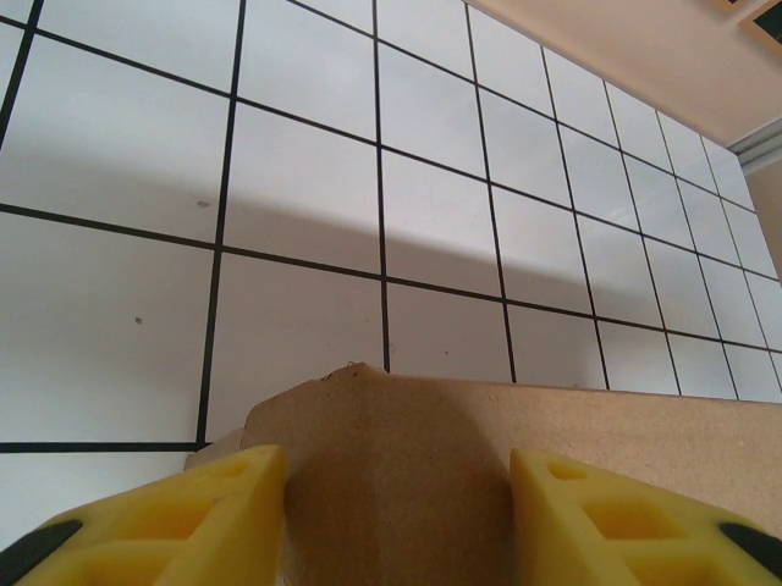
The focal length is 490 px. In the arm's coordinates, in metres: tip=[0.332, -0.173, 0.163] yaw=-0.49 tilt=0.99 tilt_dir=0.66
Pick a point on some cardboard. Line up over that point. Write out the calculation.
Cardboard: pixel (397, 495)
Spot straight below the gripper: (395, 471)
Error right in the image ≈ -0.006 m
Error up in the image ≈ -0.004 m
Image right, in the arm's axes = (cos(yaw), sin(yaw)) = (cos(-0.49), sin(-0.49)) = (0.882, -0.471)
Image up, in the arm's axes = (-sin(yaw), cos(yaw)) = (0.471, 0.882)
Move = error right × image right + error up × image up = -0.006 × (0.882, -0.471) + (-0.004) × (0.471, 0.882) = (-0.007, -0.001) m
Target = tip + move = (0.332, -0.173) + (-0.007, -0.001) = (0.325, -0.174) m
Length of the move = √((-0.007)² + (-0.001)²) = 0.007 m
Lined up to begin with (within 0.02 m)? 0.007 < 0.02, so yes
